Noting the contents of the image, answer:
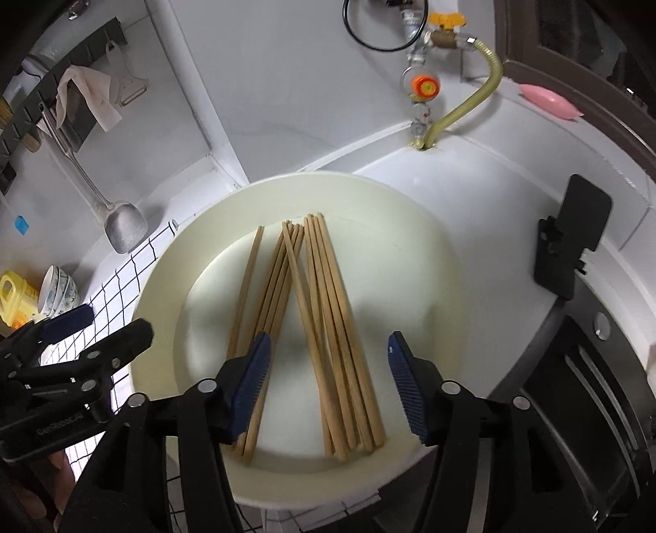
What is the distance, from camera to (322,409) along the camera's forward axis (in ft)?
0.58

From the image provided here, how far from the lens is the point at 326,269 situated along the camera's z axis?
238mm

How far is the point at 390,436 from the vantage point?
153 millimetres

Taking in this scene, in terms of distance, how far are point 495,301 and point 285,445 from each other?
0.24m

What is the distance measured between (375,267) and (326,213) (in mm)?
88

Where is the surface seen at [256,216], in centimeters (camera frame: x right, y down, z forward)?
(-8.4, -7.3, 27.9)

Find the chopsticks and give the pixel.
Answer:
[324, 324]

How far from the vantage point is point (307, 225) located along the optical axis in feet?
0.90

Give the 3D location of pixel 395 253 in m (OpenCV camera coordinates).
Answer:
(0.064, -0.025, 0.237)

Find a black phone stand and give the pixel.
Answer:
[574,234]

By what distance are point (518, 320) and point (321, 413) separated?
8.30 inches

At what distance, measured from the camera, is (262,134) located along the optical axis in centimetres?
25.3

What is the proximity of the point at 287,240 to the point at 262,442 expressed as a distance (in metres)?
0.20

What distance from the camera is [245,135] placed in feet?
0.80

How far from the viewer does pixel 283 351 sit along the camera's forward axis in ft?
0.68

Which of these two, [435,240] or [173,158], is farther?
[173,158]

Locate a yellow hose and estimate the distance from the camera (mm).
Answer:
[463, 107], 238 mm

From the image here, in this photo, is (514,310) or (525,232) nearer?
(514,310)

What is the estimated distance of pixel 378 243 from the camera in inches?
9.76
